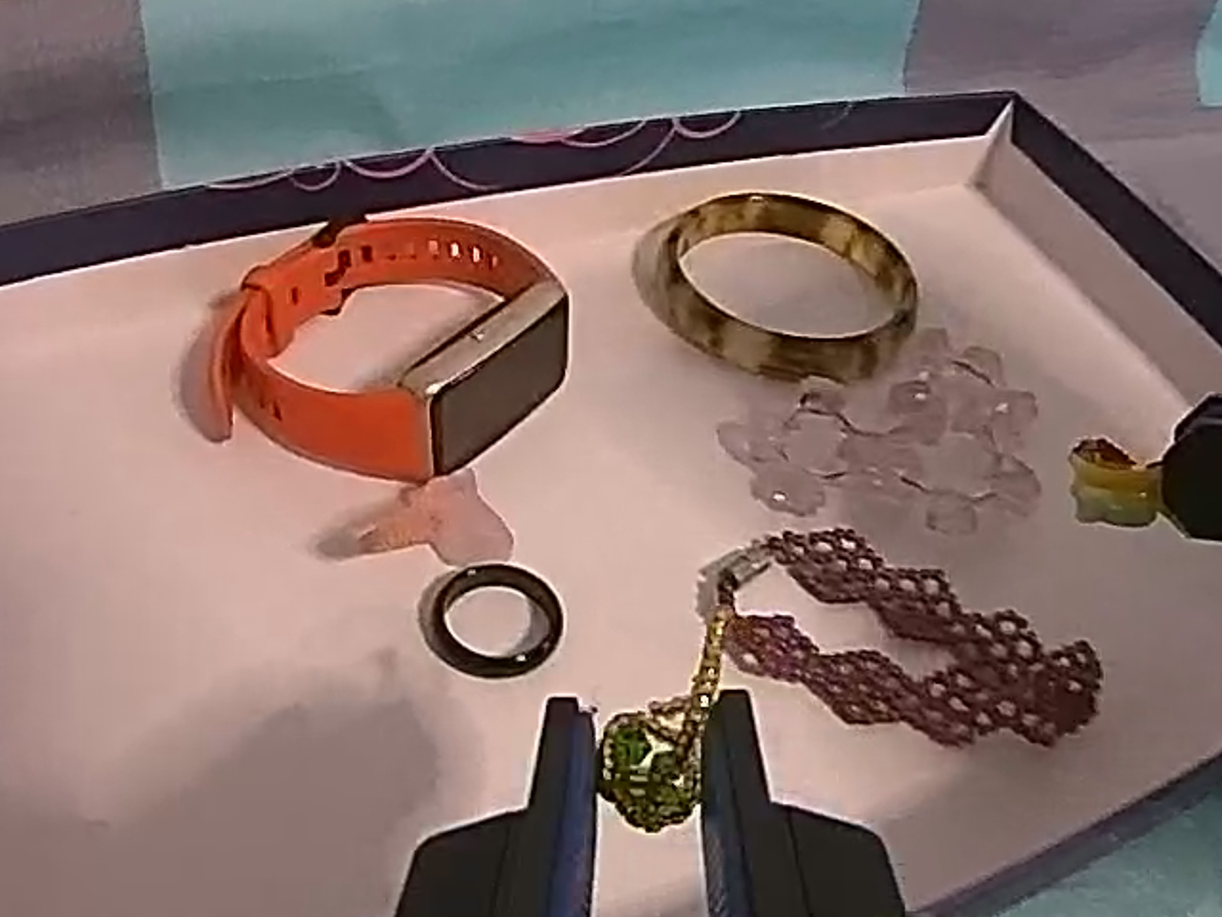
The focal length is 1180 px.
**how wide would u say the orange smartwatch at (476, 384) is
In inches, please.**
about 2.7 in

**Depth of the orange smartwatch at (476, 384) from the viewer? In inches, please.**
about 8.4 in

